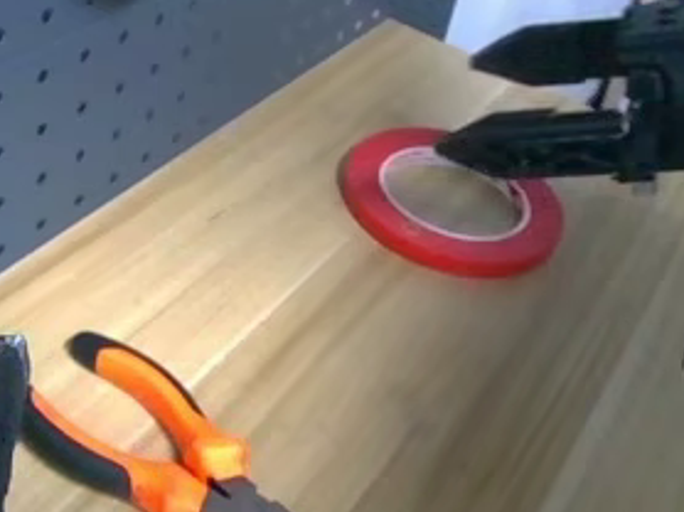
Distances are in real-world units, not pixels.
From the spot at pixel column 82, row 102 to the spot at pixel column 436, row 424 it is 8 inches.
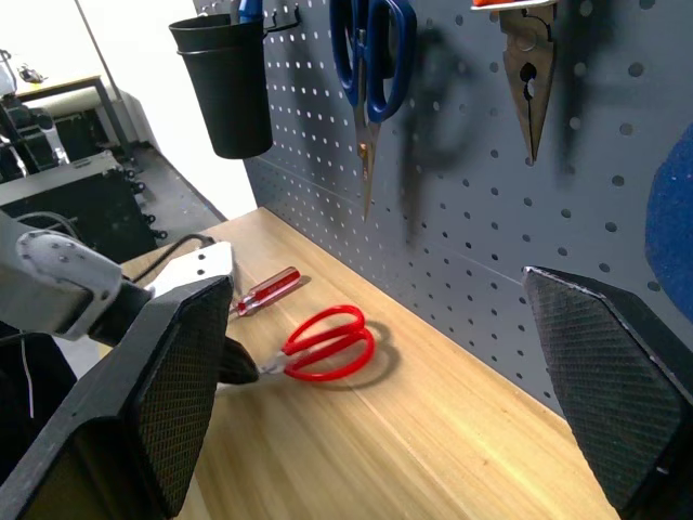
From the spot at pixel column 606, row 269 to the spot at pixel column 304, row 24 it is 12 inches.
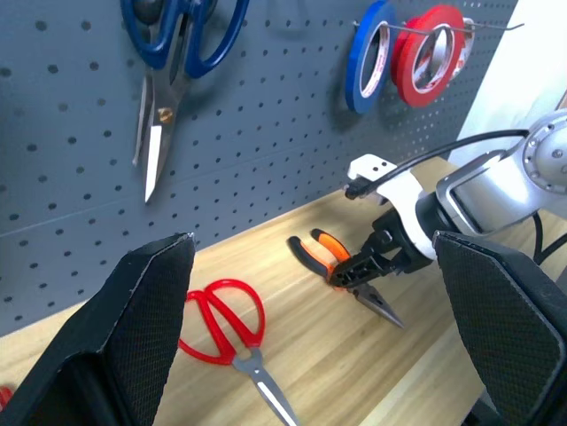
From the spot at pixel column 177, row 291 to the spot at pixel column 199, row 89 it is 9 inches.
